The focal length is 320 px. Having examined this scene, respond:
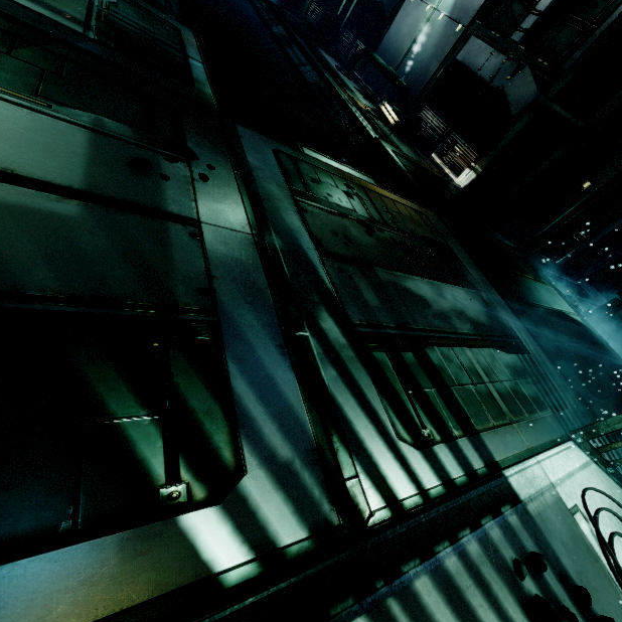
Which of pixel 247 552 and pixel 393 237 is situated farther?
pixel 393 237

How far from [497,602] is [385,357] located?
1.28 meters

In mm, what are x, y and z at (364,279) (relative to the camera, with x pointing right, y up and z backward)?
(439, 259, -2652)

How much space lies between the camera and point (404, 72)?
35.0 feet

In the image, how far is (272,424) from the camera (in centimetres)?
142

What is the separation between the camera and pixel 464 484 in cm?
183

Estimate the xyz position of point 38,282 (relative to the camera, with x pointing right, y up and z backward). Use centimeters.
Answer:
(-107, 11, -125)

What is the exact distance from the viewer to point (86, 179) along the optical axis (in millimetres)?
1706

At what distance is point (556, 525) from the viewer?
6.67 ft

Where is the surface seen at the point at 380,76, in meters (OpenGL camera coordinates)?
(2.47, 8.31, -11.51)

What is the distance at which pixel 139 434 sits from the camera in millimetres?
1126

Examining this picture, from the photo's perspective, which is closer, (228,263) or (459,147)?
(228,263)

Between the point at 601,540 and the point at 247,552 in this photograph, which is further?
the point at 601,540

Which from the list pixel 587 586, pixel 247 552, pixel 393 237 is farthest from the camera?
pixel 393 237

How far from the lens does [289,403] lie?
154 cm

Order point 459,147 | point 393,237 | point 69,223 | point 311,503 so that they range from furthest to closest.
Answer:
point 459,147 > point 393,237 > point 69,223 > point 311,503

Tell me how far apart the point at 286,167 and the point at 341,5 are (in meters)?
14.6

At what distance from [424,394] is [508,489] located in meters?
0.74

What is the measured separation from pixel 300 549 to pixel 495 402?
207cm

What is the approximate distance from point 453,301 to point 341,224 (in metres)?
1.42

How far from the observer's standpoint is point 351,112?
284 inches

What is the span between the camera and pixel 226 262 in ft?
6.27

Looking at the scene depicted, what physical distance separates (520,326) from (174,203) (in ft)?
13.5
